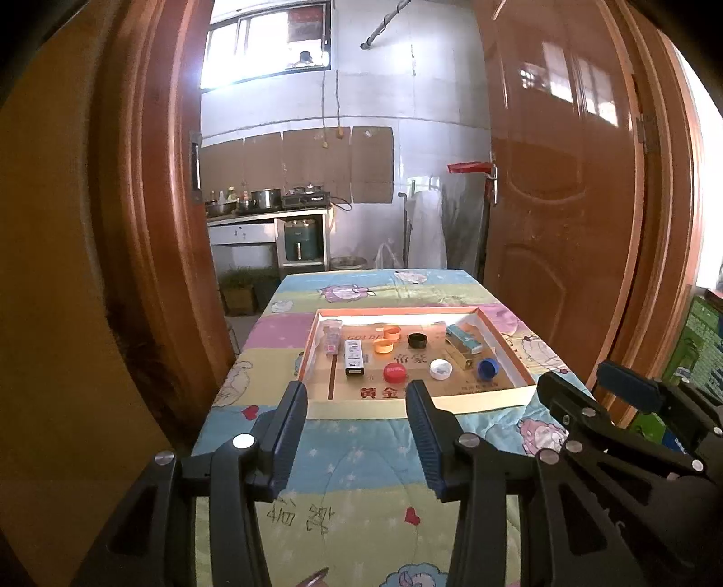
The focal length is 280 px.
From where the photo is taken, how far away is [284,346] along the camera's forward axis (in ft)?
1.46

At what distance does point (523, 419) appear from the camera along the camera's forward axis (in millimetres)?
280

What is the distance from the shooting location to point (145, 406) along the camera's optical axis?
0.669ft

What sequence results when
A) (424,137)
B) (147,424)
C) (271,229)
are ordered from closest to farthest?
1. (147,424)
2. (271,229)
3. (424,137)

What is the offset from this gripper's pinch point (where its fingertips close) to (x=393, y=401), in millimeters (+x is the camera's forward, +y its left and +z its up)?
(159, -38, -59)

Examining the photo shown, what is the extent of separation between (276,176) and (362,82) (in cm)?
109.7

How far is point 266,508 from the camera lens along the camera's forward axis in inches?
7.74

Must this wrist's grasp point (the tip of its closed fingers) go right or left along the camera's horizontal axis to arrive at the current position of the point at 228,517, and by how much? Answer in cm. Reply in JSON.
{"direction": "left", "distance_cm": 3.0}

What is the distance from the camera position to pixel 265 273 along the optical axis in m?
2.03

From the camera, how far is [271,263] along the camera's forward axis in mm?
2054

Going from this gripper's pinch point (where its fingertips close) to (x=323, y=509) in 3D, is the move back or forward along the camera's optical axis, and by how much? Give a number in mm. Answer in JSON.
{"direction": "forward", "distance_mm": 71}

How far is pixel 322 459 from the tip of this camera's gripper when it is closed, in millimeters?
171

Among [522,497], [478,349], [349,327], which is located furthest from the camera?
[349,327]

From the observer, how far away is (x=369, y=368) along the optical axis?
0.38 meters

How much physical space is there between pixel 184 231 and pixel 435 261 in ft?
4.89

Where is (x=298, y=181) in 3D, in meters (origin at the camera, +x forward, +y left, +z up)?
(2.031, 0.490, 1.085)

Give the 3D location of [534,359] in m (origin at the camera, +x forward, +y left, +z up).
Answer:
(0.386, -0.289, -0.073)

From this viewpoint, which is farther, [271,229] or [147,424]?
[271,229]

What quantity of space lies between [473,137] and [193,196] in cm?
245.9

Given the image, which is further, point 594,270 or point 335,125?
point 335,125

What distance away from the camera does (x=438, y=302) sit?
0.59 m

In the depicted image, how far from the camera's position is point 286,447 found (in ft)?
0.27

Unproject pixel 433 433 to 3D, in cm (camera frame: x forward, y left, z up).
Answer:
(8.3, -2.5, -3.9)

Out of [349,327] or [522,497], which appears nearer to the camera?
[522,497]

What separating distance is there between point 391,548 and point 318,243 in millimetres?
1871

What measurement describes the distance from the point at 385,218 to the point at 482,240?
106.9cm

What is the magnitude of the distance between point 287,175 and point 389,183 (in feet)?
2.76
